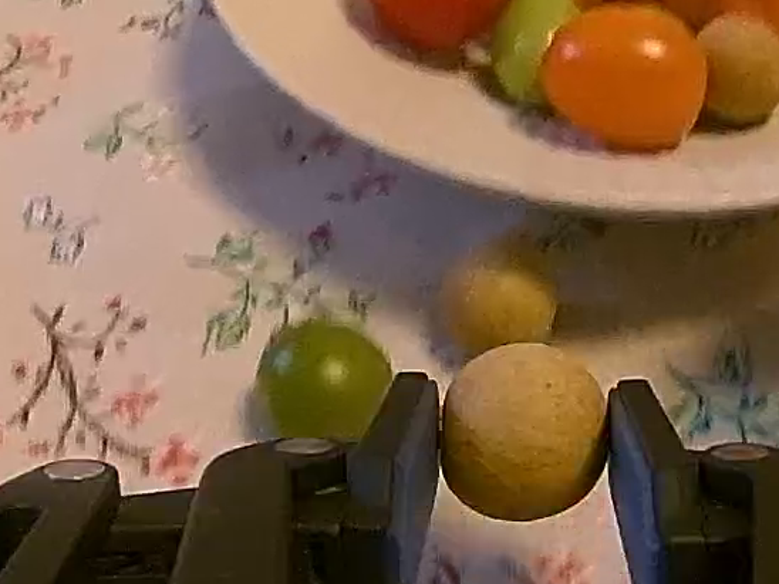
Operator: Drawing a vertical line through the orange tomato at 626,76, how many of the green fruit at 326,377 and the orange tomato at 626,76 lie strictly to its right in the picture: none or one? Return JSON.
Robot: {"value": "none"}
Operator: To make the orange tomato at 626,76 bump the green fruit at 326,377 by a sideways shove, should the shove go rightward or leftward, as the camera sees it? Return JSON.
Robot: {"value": "leftward"}
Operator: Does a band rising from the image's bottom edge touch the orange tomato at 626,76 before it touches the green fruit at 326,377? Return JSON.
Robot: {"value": "no"}
